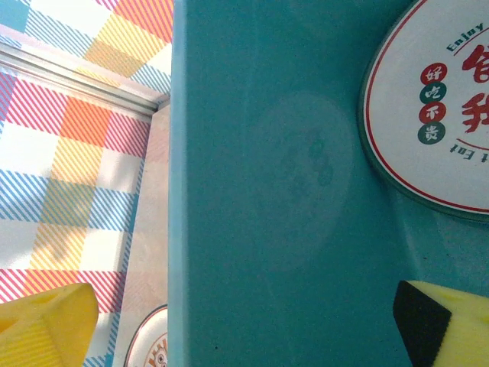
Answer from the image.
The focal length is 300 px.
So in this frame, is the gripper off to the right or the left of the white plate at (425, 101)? left
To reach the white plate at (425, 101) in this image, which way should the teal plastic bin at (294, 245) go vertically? up
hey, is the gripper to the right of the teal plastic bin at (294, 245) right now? no
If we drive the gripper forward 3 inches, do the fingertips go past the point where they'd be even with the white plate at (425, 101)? no
